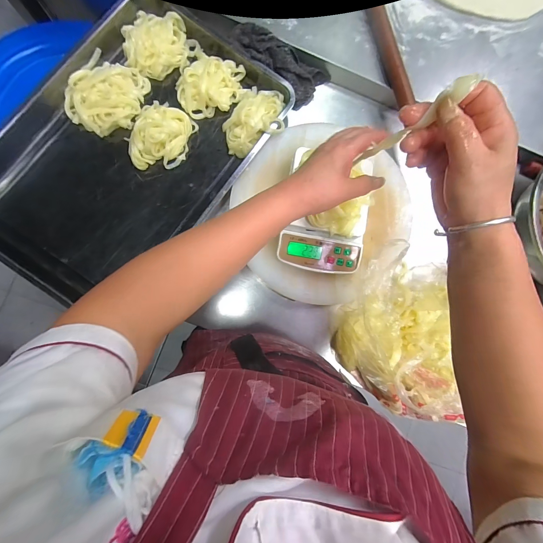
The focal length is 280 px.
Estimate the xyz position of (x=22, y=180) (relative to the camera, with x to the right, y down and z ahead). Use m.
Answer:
(-0.479, -0.174, 0.545)

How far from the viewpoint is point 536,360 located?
23.2cm

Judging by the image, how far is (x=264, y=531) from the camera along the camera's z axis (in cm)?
16.1

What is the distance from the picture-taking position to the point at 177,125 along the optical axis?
548 mm

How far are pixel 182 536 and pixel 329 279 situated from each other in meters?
0.447

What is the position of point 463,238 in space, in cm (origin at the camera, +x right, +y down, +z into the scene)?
(17.8, -3.0, 25.9)

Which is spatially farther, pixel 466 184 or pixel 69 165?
pixel 69 165

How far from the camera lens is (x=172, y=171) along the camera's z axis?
57.0 centimetres

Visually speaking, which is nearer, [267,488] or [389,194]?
[267,488]

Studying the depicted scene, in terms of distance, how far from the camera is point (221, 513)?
0.516 ft

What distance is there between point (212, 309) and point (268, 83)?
0.488 meters

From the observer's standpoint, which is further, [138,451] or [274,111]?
[274,111]

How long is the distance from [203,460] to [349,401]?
0.450ft

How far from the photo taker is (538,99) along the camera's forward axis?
63.7 cm

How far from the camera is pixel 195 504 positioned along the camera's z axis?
15.5 cm

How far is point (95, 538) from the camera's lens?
0.122m

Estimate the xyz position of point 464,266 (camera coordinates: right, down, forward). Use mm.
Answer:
(183, -4, 265)

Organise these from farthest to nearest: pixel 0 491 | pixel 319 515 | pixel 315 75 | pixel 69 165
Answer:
pixel 315 75, pixel 69 165, pixel 319 515, pixel 0 491

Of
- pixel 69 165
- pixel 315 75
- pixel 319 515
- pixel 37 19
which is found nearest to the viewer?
pixel 319 515

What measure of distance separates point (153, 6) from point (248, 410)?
756 mm

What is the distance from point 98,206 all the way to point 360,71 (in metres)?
0.596

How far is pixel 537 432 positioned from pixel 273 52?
682mm

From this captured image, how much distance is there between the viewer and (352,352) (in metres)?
0.529
